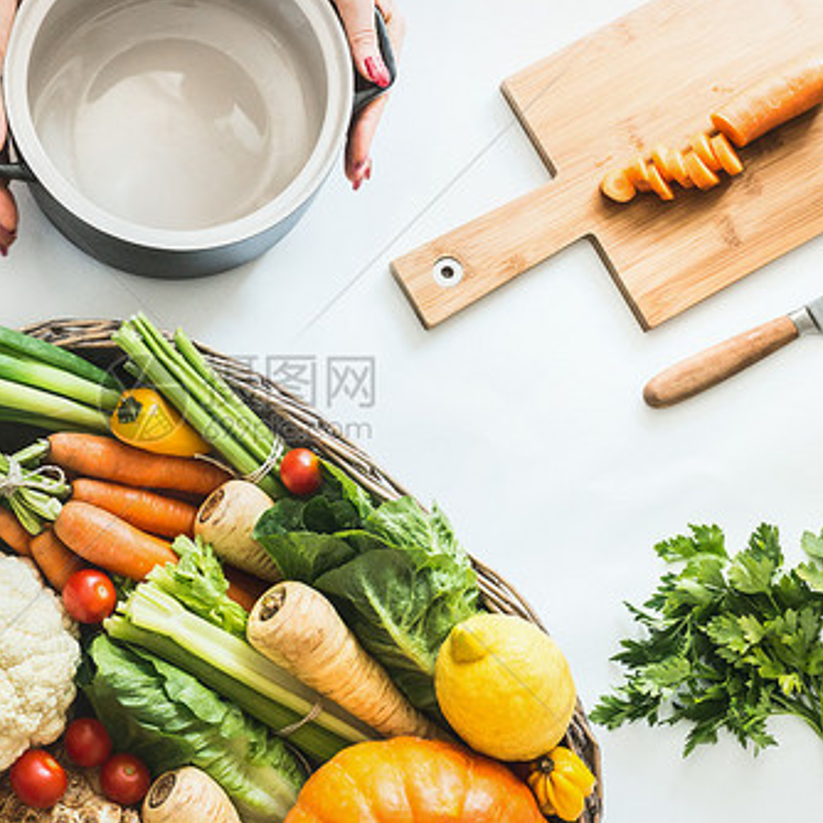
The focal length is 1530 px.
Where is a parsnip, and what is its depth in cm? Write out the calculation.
Location: (331, 659)
Edge pixels: (259, 600), (442, 735)
Size in pixels = √((442 - 259)² + (735 - 600)²) = 227 px
Real size ≈ 13.8 cm
Distance from the camera = focal length · real size / size in pixels = 1530 · 13.8 / 227 = 93.0 cm
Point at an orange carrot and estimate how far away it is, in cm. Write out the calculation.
Location: (134, 464)
Edge pixels: (50, 447), (225, 481)
Size in pixels = √((225 - 50)² + (481 - 447)²) = 178 px
Real size ≈ 11.7 cm
Distance from the camera = focal length · real size / size in pixels = 1530 · 11.7 / 178 = 100.6 cm
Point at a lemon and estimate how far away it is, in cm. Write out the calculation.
Location: (503, 686)
Edge pixels: (462, 624), (548, 750)
Size in pixels = √((548 - 462)² + (750 - 624)²) = 153 px
Real size ≈ 9.0 cm
Distance from the camera = focal length · real size / size in pixels = 1530 · 9.0 / 153 = 90.0 cm
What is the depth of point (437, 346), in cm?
109.8
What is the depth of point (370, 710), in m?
0.952
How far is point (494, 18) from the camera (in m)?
1.131
